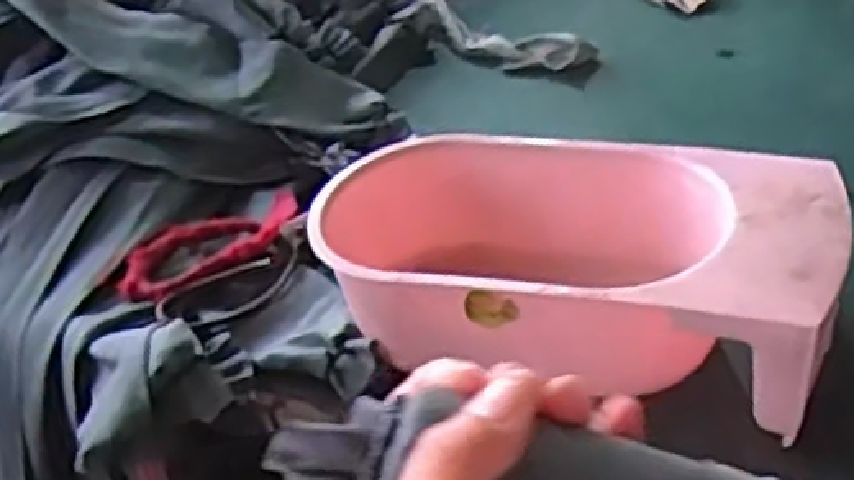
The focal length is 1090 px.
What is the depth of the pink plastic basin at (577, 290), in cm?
61.8
